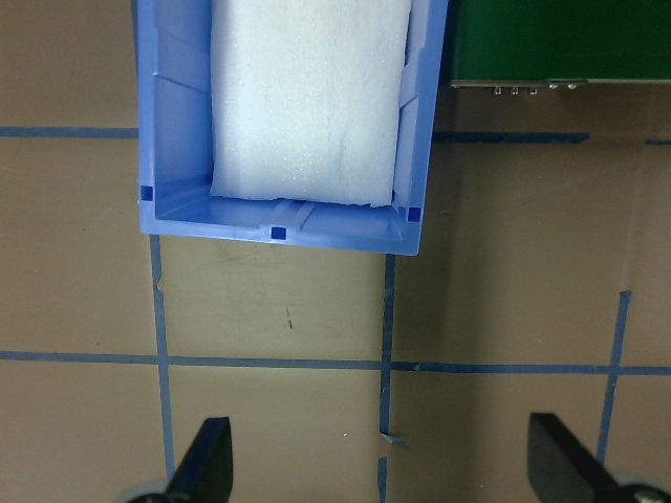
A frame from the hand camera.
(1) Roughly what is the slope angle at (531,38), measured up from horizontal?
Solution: 1 deg
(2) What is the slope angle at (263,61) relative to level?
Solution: 2 deg
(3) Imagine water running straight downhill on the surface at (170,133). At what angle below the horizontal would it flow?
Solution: 85 deg
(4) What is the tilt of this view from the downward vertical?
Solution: 13 deg
